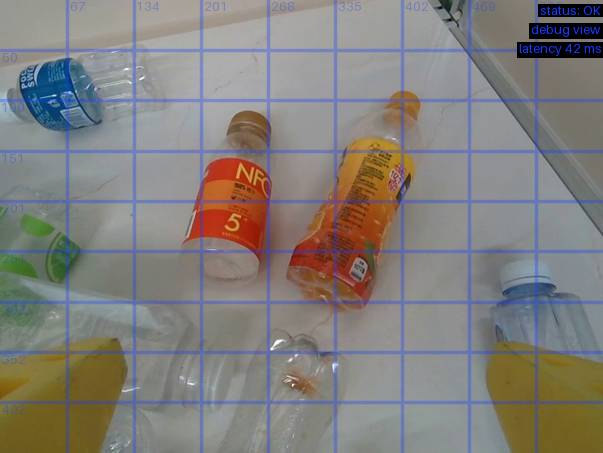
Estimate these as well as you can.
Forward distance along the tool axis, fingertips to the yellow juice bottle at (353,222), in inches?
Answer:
6.5in
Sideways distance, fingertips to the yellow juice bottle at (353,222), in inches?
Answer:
1.4in to the right
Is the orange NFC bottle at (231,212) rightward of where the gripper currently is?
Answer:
no
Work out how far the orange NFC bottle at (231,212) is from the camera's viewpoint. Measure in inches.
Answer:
10.5in
